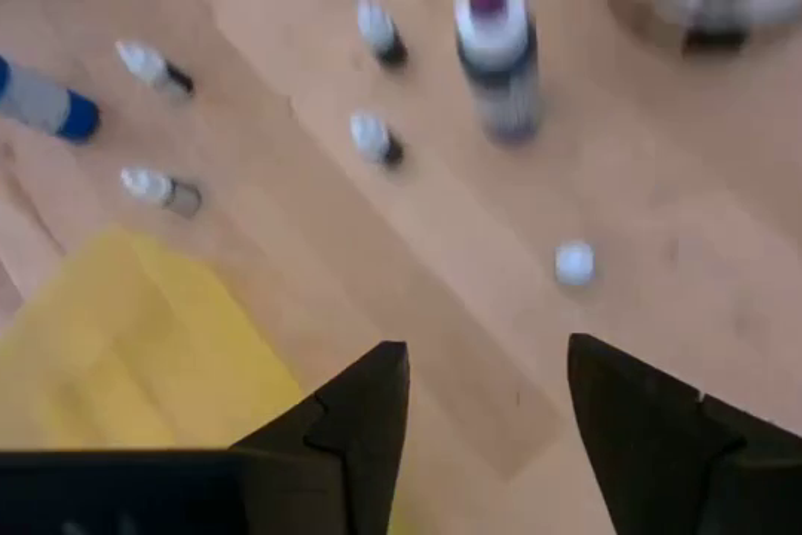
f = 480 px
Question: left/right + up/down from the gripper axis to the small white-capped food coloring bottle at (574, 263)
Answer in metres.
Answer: 0.050 metres right, then 0.021 metres down

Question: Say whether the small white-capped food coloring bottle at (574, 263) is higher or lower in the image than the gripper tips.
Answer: higher

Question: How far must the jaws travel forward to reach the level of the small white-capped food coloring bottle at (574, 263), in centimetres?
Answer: 11.7 centimetres

